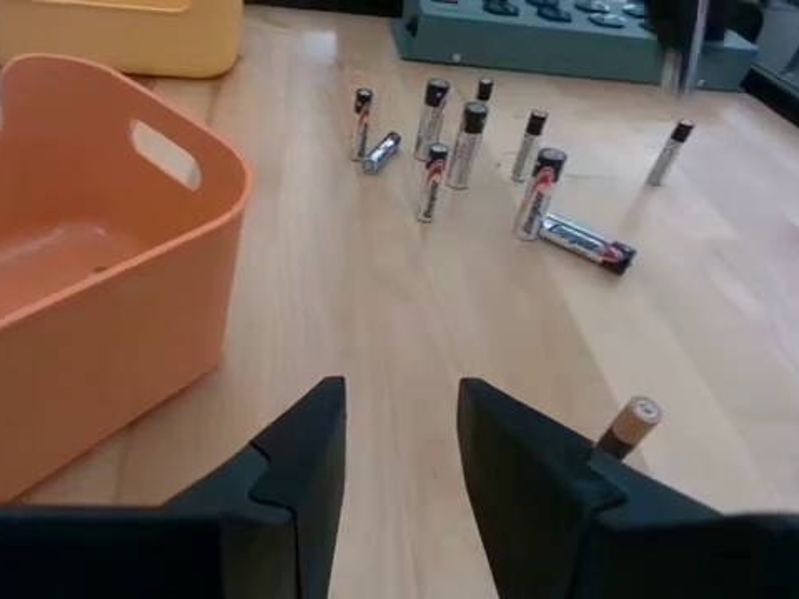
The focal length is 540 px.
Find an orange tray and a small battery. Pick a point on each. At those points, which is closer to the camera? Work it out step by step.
Orange tray: at (27, 258), depth: about 24.1 cm
Small battery: at (553, 157), depth: about 26.9 cm
Depths: 24.1 < 26.9
Closer to the camera: orange tray
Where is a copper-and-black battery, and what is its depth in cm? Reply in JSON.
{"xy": [363, 97], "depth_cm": 31.4}
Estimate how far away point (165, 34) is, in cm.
37.0
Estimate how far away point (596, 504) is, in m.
0.06
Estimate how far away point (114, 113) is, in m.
0.22
